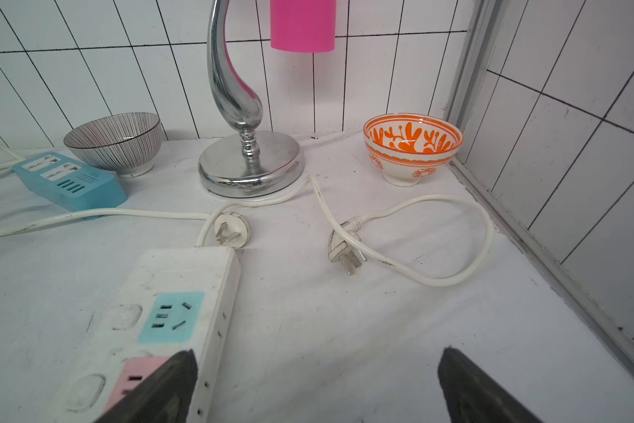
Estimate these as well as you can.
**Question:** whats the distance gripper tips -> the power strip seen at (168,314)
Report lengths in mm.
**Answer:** around 130 mm

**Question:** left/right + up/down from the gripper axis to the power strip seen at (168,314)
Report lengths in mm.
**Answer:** left 104 mm, down 43 mm

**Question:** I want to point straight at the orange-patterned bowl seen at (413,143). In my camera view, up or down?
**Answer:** up

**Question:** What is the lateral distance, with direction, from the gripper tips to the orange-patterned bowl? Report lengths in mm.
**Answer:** right 130 mm

